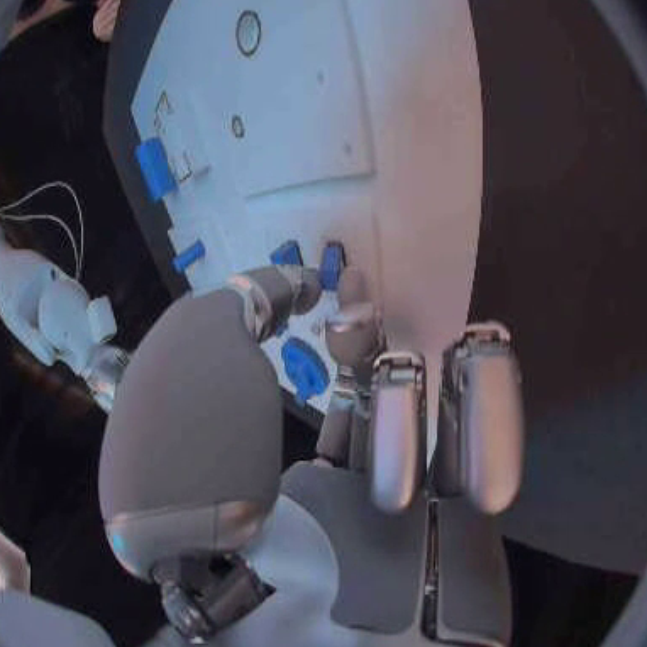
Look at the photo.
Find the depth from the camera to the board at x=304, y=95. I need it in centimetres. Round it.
10 centimetres

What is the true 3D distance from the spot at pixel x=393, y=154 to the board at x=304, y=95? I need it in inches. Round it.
2 inches

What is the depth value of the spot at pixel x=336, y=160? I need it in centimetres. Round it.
11 centimetres

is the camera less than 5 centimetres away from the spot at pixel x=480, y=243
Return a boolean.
False

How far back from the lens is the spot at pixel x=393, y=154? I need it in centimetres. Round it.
10 centimetres

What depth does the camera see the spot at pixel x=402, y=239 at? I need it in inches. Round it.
5 inches

